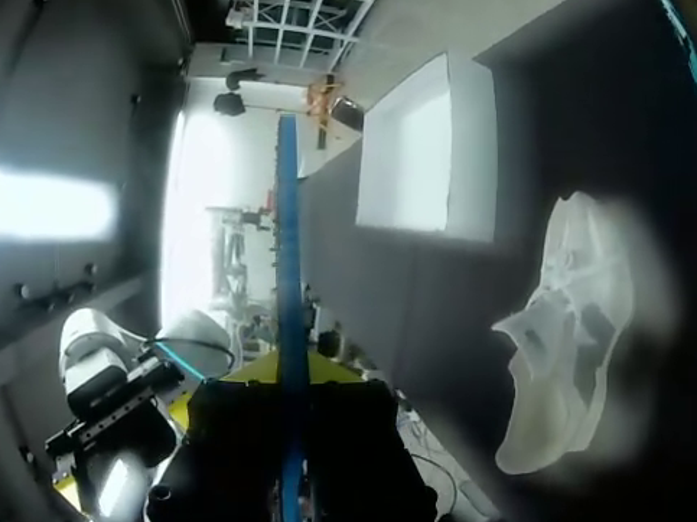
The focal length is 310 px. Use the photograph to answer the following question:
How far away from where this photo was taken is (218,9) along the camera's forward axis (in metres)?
3.277

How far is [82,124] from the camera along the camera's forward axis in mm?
2136

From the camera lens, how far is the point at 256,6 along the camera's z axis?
98.54 inches

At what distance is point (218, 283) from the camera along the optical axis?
1.533 meters

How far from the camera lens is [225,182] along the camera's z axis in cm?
420.5

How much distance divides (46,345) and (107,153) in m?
2.530

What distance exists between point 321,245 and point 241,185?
10.739 ft

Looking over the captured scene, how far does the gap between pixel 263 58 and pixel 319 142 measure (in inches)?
68.27

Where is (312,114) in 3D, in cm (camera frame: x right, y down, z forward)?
(-52.3, -234.8, 448.0)

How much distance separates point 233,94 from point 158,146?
145.0 cm

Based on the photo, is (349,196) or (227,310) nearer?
(349,196)

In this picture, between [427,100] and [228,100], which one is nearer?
[427,100]

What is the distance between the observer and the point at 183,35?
3.347m

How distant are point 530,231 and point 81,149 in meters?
3.901

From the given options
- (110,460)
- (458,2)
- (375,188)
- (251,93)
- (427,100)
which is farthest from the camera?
(251,93)

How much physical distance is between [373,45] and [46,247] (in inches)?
168.91

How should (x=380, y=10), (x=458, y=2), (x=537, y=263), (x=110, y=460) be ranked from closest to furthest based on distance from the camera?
(x=110, y=460)
(x=537, y=263)
(x=458, y=2)
(x=380, y=10)

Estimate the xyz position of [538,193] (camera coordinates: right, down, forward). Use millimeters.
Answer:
(259, -82, 343)

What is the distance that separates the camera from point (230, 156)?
417.7 cm

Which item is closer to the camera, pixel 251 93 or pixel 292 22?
pixel 292 22

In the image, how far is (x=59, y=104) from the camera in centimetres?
163.4

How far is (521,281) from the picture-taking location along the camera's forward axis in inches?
14.66

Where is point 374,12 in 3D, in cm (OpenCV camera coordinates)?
(46.9, -299.1, 280.3)
